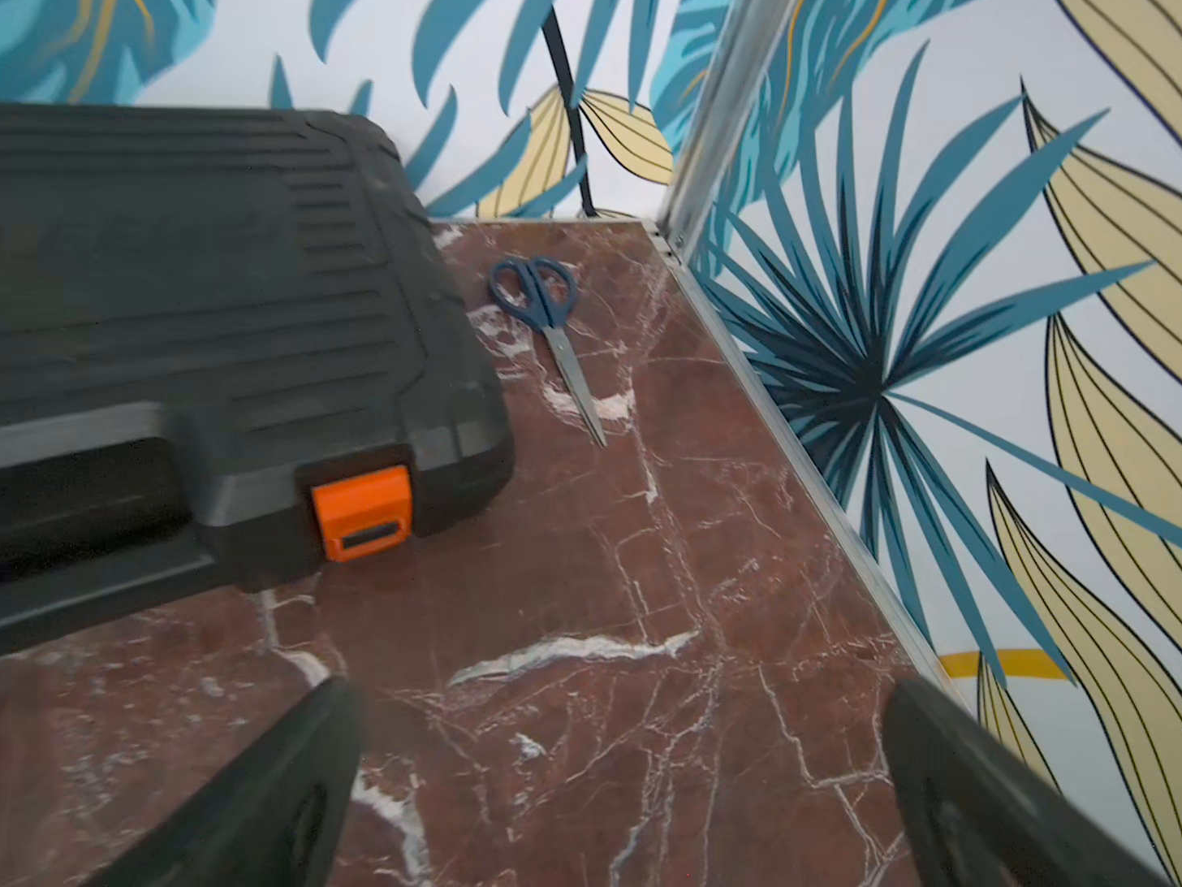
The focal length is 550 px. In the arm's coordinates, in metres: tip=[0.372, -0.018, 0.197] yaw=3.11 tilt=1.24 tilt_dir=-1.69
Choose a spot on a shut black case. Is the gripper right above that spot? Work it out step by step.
Shut black case: at (110, 291)
Spot straight below the gripper: (507, 850)
Gap right in the picture ≈ -0.208 m
Gap up in the picture ≈ 0.163 m
Picture right, in the arm's axes = (cos(yaw), sin(yaw)) = (cos(3.11), sin(3.11)) = (-1.000, 0.032)
Picture up, in the arm's axes = (-sin(yaw), cos(yaw)) = (-0.032, -1.000)
Move = gap right × picture right + gap up × picture up = -0.208 × (-1.000, 0.032) + 0.163 × (-0.032, -1.000) = (0.203, -0.170) m
New position = tip + move = (0.372, -0.018) + (0.203, -0.170) = (0.575, -0.188) m
Distance to move = √(0.203² + (-0.170)²) = 0.265 m
Lined up (within 0.02 m)? 0.265 ≥ 0.02, so no
